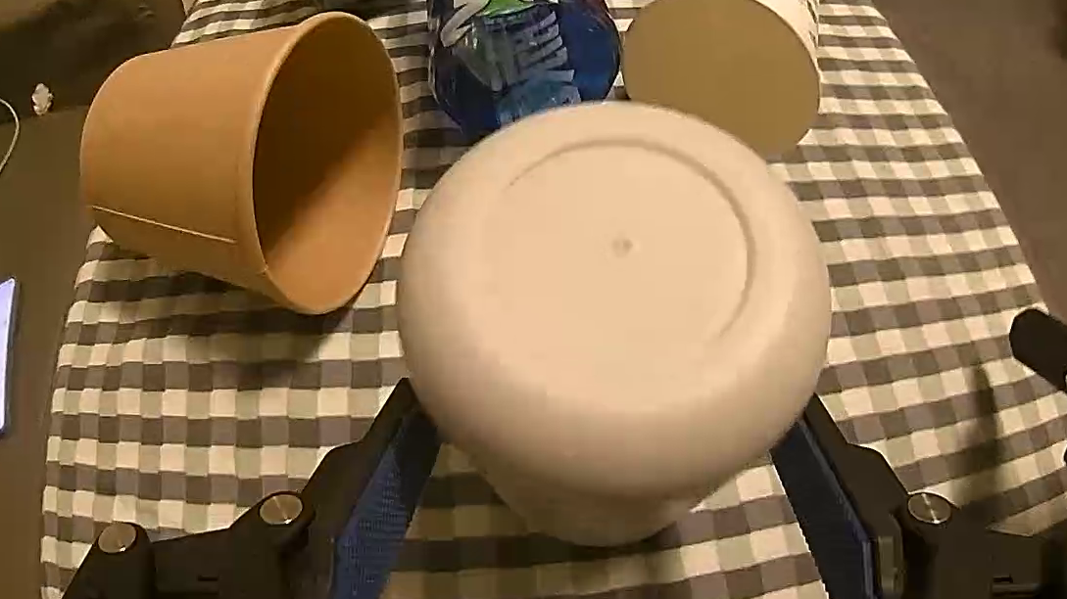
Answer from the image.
If fog creeps into the image from the top edge, which of the plain white cup near (x=614, y=310) or the patterned white cup near (x=733, y=46) is swallowed first?
[A] the plain white cup
[B] the patterned white cup
Answer: B
Using top-left origin pixel coordinates, which of the patterned white cup near (x=733, y=46) or the brown paper cup near (x=252, y=154) has the minimum vertical coordinate?
[A] the patterned white cup
[B] the brown paper cup
Answer: A
If they were exactly equal in size, which would fill more of the frame: the plain white cup near (x=614, y=310) or the brown paper cup near (x=252, y=154)?
[A] the plain white cup
[B] the brown paper cup
Answer: A
If a ripple spread out evenly in all directions from the camera, which object would it pass second, the blue bottle near (x=511, y=26) or the plain white cup near (x=614, y=310)?
[A] the blue bottle
[B] the plain white cup
Answer: A
Dragging a cursor across the photo from the left edge to the right edge, which would it pass first, the blue bottle near (x=511, y=26) or the brown paper cup near (x=252, y=154)?
[A] the brown paper cup
[B] the blue bottle
Answer: A
If this photo were mirrored left to right, would the patterned white cup near (x=733, y=46) end up on the right half?
[A] no
[B] yes
Answer: A
